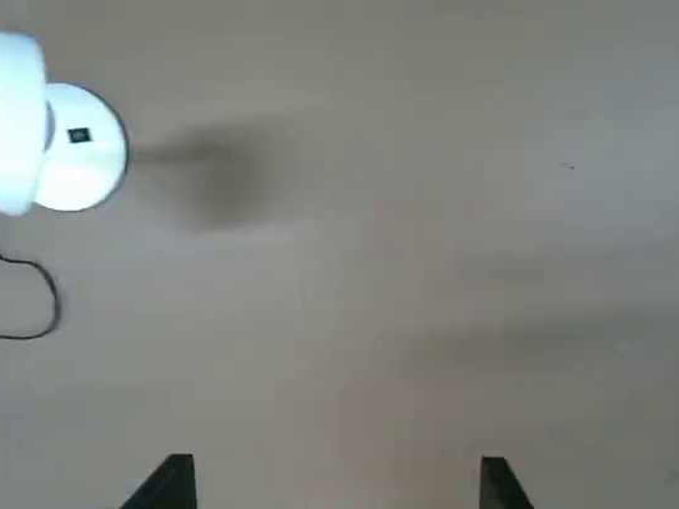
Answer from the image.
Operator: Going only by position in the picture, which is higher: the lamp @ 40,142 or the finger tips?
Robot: the lamp @ 40,142
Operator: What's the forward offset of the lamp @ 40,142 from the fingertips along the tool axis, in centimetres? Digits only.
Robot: 14.3
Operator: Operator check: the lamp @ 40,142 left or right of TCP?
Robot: left
